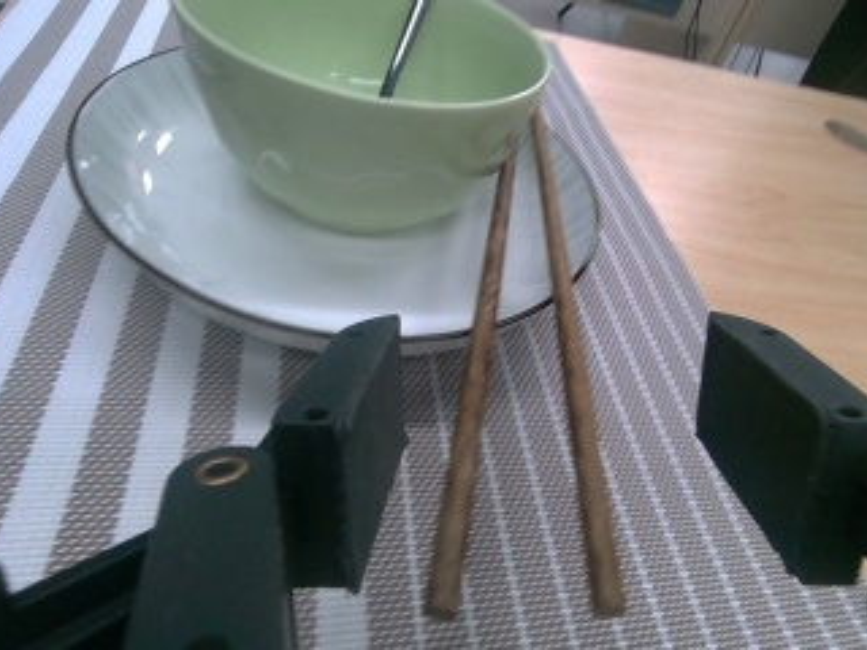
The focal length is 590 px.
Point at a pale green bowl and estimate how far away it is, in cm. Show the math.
Position in the image: (372, 161)
Edge pixels: (212, 116), (529, 116)
Size in pixels = 529 - 212 = 317 px
True size ~ 9.6 cm
Depth = focal length * true size / size in pixels = 590 * 9.6 / 317 = 17.9 cm
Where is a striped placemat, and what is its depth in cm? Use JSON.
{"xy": [85, 385], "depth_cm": 15.7}
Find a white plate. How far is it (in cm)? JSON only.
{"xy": [288, 277], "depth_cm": 19.4}
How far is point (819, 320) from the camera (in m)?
0.274
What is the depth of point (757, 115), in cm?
44.0
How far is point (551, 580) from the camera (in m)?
0.155
